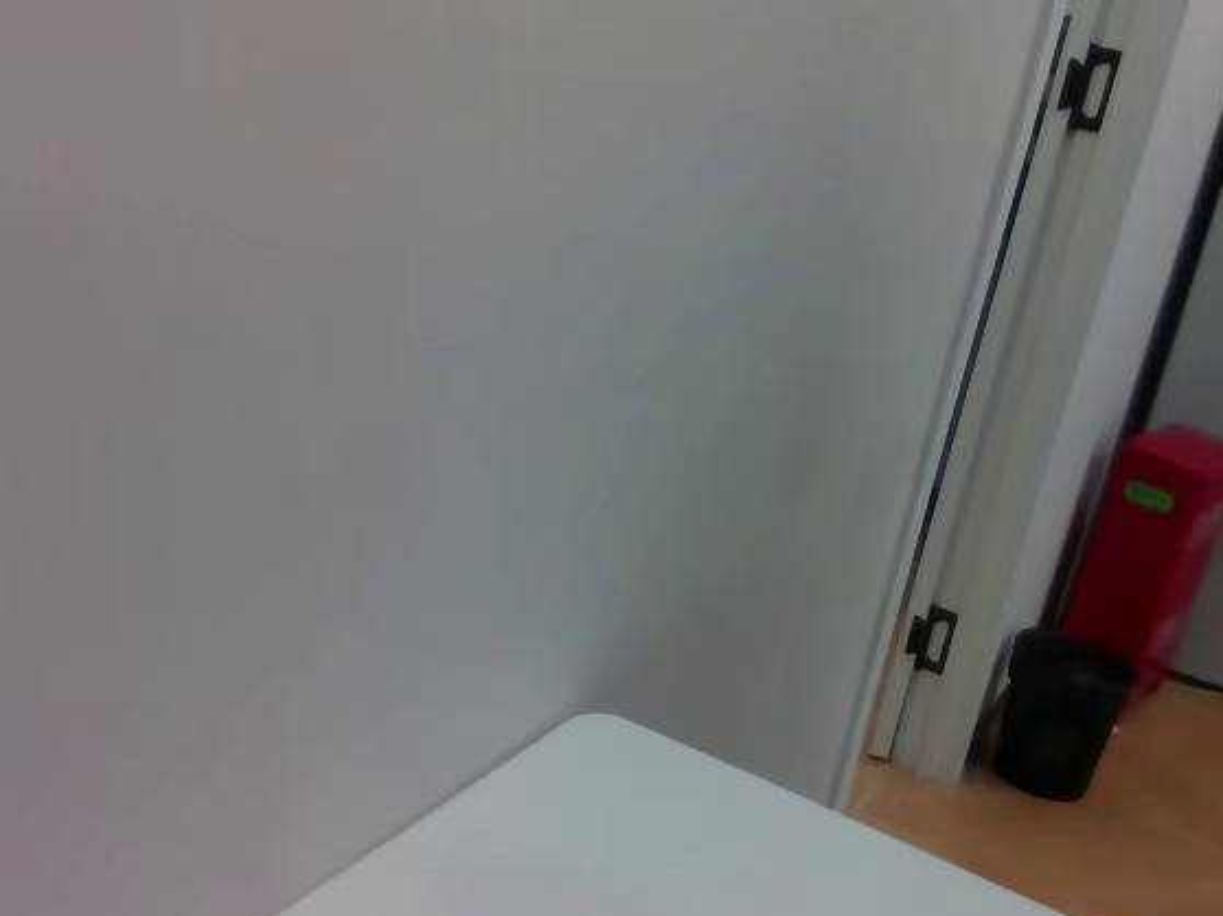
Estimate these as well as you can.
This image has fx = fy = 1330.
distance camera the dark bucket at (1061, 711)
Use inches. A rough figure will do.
93in
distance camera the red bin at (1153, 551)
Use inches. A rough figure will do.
105in
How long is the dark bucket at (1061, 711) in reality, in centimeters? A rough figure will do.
29cm
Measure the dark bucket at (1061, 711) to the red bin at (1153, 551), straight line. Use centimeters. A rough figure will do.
50cm
